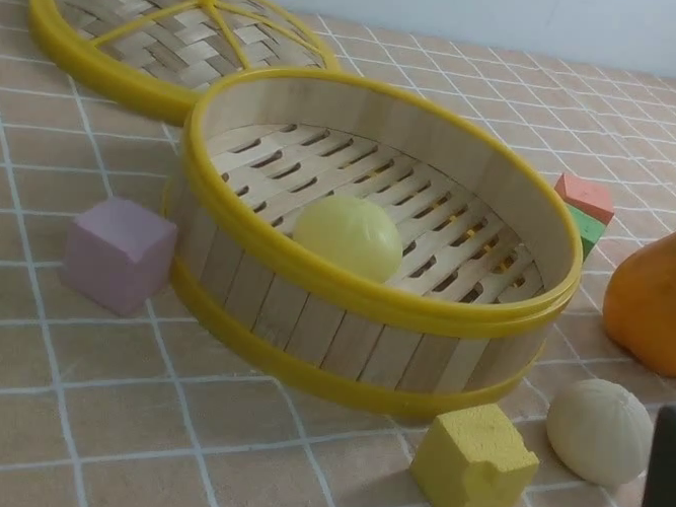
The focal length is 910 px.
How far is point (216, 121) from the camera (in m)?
0.49
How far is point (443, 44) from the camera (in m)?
0.88
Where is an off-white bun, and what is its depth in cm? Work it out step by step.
Pixel: (598, 418)
Endpoints: (567, 466), (635, 398)
Size in pixels = √((635 - 567)² + (466 - 398)²) = 96 px
Physical size ≈ 4.5 cm
Distance from the camera = focal length · physical size / size in pixels = 910 · 4.5 / 96 = 42.7 cm
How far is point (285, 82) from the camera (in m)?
0.53
